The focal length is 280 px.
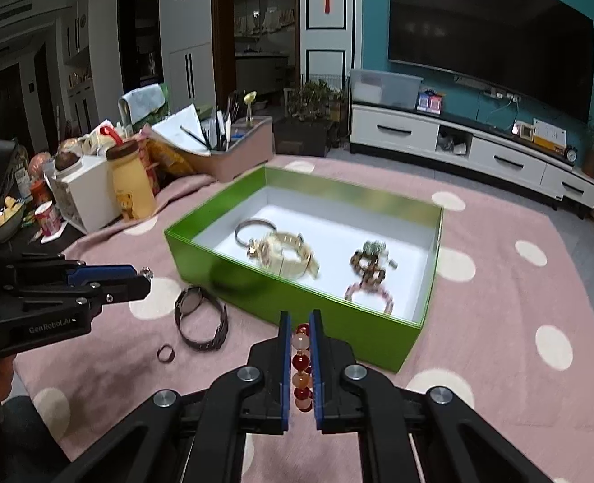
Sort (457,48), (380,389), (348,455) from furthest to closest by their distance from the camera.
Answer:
(457,48)
(348,455)
(380,389)

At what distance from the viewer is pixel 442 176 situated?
1.64 meters

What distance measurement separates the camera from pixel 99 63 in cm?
229.7

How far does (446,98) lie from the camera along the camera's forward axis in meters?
1.64

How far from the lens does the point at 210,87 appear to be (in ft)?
7.83

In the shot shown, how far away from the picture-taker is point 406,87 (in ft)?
4.90

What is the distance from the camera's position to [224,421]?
0.05 m

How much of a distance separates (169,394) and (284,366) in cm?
3.6

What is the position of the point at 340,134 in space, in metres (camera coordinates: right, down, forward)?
(0.329, -0.823, 2.006)

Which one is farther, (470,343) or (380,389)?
(470,343)

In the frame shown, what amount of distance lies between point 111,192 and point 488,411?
2.102ft

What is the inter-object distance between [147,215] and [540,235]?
2.478 feet

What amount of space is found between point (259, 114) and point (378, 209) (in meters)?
3.18

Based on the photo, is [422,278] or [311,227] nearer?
[422,278]

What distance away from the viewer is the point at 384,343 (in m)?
0.21

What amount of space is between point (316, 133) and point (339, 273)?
1605 mm

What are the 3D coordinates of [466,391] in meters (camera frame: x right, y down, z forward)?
(0.159, 0.140, 0.197)

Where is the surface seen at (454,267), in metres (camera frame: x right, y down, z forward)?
(0.215, 0.034, 0.335)

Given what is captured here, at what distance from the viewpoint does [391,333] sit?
0.643ft

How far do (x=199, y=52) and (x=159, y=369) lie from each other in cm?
294.3

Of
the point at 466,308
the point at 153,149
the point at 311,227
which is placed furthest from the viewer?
the point at 153,149

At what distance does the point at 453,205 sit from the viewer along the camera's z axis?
0.47 meters

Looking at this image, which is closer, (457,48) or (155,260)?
(155,260)
